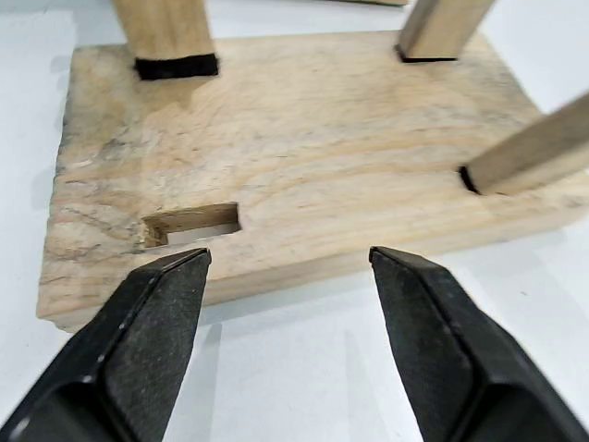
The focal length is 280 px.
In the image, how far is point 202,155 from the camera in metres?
0.127

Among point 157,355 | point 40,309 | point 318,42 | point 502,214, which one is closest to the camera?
point 157,355

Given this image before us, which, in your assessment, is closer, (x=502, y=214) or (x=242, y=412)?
(x=242, y=412)

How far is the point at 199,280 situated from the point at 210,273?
1.2 centimetres

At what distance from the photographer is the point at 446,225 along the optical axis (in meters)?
0.123

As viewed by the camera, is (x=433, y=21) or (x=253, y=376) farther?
(x=433, y=21)

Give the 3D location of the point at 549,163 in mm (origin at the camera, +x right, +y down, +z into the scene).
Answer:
(98, -22, 110)

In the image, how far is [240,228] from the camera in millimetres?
120

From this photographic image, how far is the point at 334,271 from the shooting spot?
0.396 feet

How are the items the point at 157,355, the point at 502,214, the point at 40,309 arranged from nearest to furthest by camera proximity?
the point at 157,355, the point at 40,309, the point at 502,214

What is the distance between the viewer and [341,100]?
152mm

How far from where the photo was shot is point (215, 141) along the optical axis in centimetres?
13.1

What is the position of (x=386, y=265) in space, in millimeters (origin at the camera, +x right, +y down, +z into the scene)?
(29, 14, 88)

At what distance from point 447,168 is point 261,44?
0.394 feet

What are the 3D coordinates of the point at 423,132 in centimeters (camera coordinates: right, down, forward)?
(6.5, -4.4, 14.6)

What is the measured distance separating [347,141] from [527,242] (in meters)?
0.105

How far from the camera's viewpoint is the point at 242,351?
0.108 metres

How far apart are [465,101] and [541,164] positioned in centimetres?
6.5

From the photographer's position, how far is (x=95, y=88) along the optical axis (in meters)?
0.140

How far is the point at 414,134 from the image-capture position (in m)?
0.145

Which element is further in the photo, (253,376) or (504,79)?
(504,79)

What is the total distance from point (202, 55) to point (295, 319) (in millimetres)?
134

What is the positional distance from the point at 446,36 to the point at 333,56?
0.063 metres
